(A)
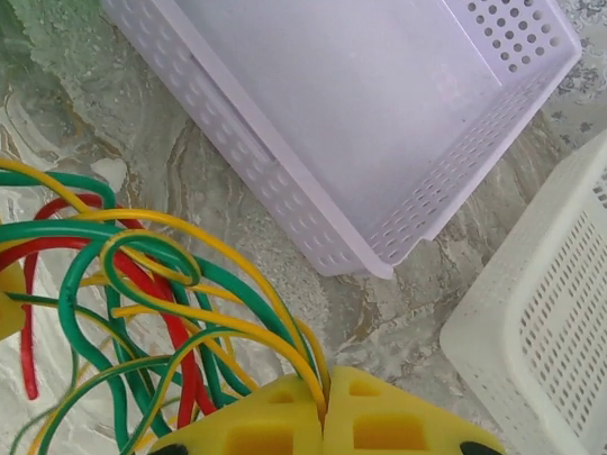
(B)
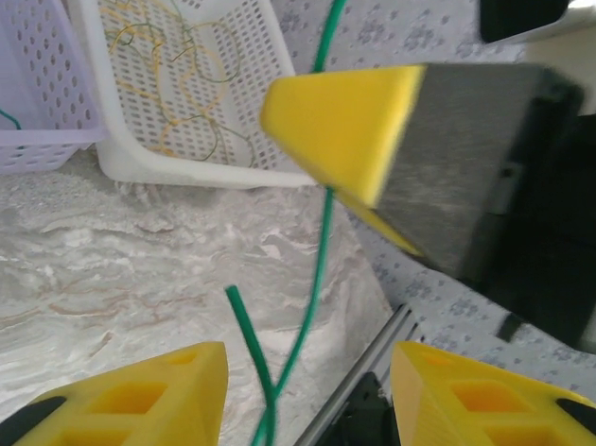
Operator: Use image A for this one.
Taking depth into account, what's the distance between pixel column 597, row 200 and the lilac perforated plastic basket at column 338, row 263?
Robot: 36.1 cm
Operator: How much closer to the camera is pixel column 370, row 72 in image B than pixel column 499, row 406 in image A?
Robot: 23.0 cm
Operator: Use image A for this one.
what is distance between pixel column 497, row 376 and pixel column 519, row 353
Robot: 4.8 cm
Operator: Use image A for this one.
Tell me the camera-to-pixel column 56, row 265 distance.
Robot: 24.3 cm
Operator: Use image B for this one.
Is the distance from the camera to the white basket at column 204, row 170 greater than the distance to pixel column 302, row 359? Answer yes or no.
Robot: no
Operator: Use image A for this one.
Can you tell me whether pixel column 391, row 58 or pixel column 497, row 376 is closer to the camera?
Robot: pixel column 497, row 376
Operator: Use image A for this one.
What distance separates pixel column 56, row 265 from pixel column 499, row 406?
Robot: 31.0 cm
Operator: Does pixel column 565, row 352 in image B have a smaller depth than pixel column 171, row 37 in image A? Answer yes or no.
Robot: no
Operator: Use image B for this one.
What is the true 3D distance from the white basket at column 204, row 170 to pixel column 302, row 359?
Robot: 27.6 cm
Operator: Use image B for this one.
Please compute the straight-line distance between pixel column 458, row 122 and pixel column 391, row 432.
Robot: 42.9 cm
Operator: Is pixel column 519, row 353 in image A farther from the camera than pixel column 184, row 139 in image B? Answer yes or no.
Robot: no
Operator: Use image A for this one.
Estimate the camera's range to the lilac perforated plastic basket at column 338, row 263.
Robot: 27.7 cm
